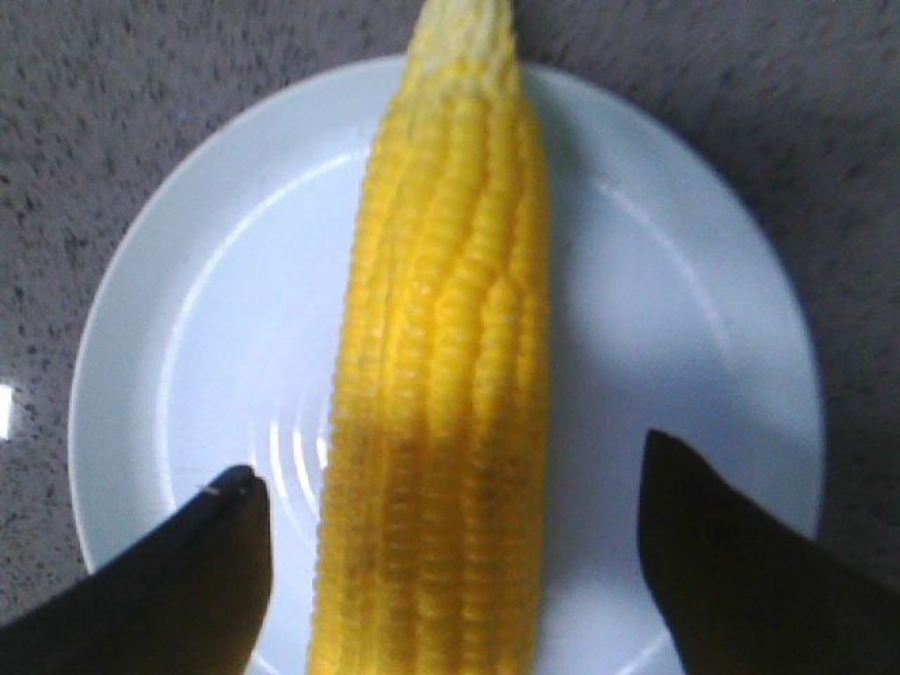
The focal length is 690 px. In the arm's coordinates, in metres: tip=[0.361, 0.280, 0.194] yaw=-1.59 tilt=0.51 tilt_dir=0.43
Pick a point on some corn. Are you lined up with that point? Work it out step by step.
Corn: at (432, 526)
Where the gripper would land: (476, 501)
Error right in the picture: about -0.008 m
Error up in the picture: about -0.004 m
Picture right, in the arm's axes = (cos(yaw), sin(yaw)) = (cos(-1.59), sin(-1.59)) = (-0.019, -1.000)
Picture up, in the arm's axes = (-sin(yaw), cos(yaw)) = (1.000, -0.019)
Move = error right * picture right + error up * picture up = -0.008 * (-0.019, -1.000) + (-0.004) * (1.000, -0.019) = (-0.004, 0.008) m
Target = tip + move = (0.361, 0.280) + (-0.004, 0.008) = (0.357, 0.288) m
Distance to move = sqrt((-0.004)^2 + 0.008^2) = 0.009 m
Lined up (within 0.02 m)? 0.009 < 0.02, so yes
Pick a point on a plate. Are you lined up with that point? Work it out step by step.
Plate: at (207, 352)
Where the gripper would land: (476, 501)
Error right in the picture: about -0.085 m
Error up in the picture: about 0.032 m
Picture right, in the arm's axes = (cos(yaw), sin(yaw)) = (cos(-1.59), sin(-1.59)) = (-0.019, -1.000)
Picture up, in the arm's axes = (-sin(yaw), cos(yaw)) = (1.000, -0.019)
Move = error right * picture right + error up * picture up = -0.085 * (-0.019, -1.000) + 0.032 * (1.000, -0.019) = (0.034, 0.084) m
Target = tip + move = (0.361, 0.280) + (0.034, 0.084) = (0.395, 0.364) m
Distance to move = sqrt(0.034^2 + 0.084^2) = 0.091 m
Lined up (within 0.02 m)? 0.091 >= 0.02, so no
